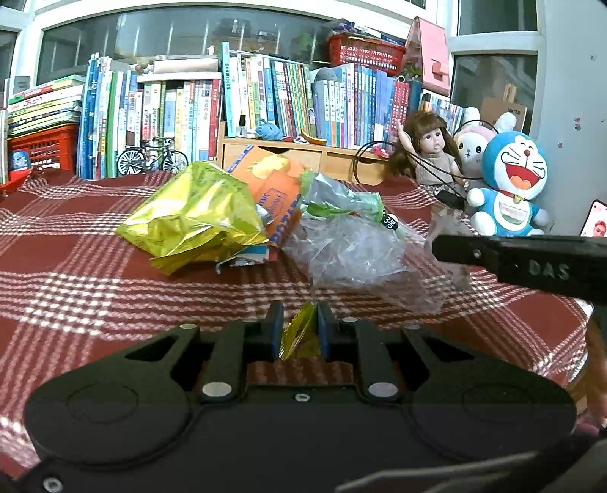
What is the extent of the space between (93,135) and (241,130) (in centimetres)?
36.9

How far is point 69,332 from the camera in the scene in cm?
15.4

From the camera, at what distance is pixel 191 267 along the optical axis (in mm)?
264

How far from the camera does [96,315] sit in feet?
0.59

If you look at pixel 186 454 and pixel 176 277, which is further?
pixel 176 277

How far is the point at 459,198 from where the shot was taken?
569 millimetres

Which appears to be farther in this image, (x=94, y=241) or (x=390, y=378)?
(x=94, y=241)

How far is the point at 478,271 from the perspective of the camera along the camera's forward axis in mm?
335

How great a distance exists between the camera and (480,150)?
0.58 m

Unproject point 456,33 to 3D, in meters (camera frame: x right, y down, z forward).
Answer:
(0.557, -0.740, 0.702)

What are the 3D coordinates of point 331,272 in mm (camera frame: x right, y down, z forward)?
(26, 29, 249)

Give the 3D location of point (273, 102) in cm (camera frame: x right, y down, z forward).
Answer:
(-7.1, -34.5, 65.2)

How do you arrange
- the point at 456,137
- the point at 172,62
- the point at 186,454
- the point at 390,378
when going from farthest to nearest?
the point at 456,137
the point at 172,62
the point at 390,378
the point at 186,454

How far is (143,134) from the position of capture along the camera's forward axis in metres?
0.56

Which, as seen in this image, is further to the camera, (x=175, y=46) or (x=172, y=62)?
(x=175, y=46)

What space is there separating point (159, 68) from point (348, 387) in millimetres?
723

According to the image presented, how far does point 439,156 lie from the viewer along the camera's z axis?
0.62 m

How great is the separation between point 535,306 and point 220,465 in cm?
39.4

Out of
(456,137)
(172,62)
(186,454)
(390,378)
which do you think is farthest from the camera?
(456,137)

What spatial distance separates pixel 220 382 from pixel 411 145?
680 millimetres

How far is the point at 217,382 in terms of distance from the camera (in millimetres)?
62

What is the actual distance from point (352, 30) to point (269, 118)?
0.33 m

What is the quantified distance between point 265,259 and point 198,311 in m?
0.09
